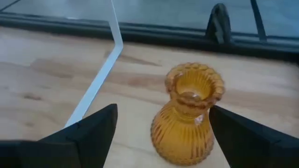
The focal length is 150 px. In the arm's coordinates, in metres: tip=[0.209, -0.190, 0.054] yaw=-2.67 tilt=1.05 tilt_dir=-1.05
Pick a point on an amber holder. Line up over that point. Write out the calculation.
Amber holder: at (187, 114)
Going straight down, the gripper lands at: (165, 133)
Error right in the image ≈ 0.017 m
Error up in the image ≈ -0.003 m
Image right, in the arm's axes = (cos(yaw), sin(yaw)) = (cos(-2.67), sin(-2.67)) = (-0.891, -0.454)
Image up, in the arm's axes = (-sin(yaw), cos(yaw)) = (0.454, -0.891)
Move = error right × image right + error up × image up = 0.017 × (-0.891, -0.454) + (-0.003) × (0.454, -0.891) = (-0.017, -0.005) m
Goal = tip + move = (0.209, -0.190) + (-0.017, -0.005) = (0.192, -0.195) m
Distance to move = √((-0.017)² + (-0.005)²) = 0.018 m
Lined up before the move (within 0.02 m)? 0.018 < 0.02, so yes
